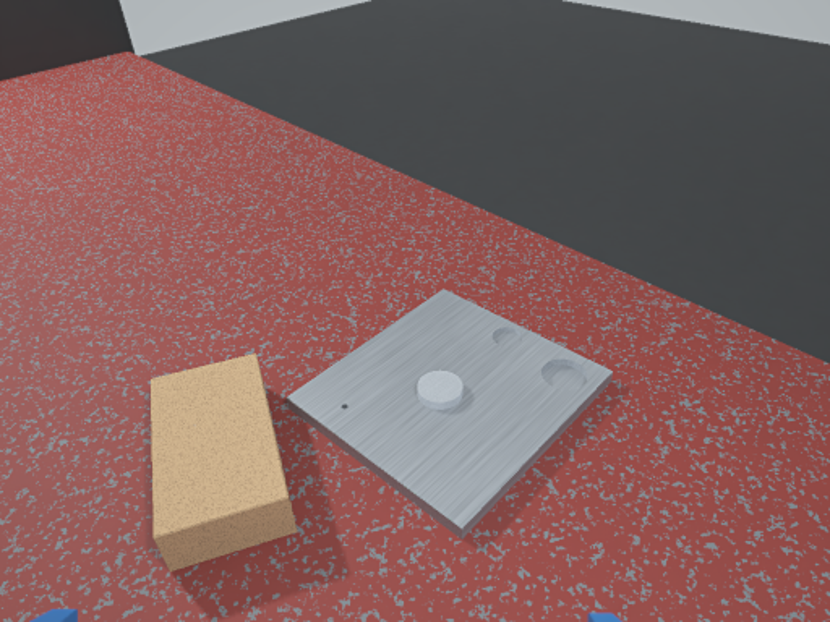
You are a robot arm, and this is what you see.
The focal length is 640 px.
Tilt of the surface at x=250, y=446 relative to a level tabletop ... 0°
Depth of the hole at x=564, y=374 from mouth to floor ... 0.6 cm
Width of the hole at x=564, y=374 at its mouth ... 3.2 cm
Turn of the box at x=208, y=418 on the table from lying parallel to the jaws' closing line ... 71°
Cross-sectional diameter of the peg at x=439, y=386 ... 3.2 cm
